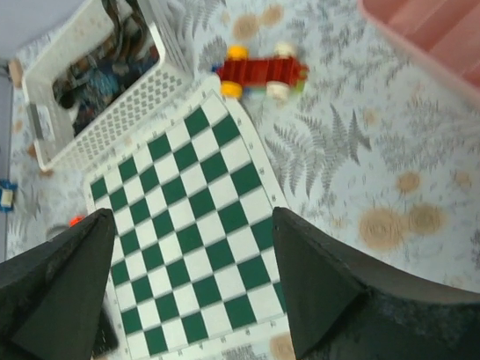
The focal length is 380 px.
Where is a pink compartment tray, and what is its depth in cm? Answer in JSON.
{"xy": [463, 7], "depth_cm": 35.8}
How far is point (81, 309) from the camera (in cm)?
10.5
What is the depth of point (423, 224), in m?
0.371
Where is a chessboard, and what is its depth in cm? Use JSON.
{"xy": [189, 189], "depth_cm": 54.3}
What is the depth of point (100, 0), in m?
0.610
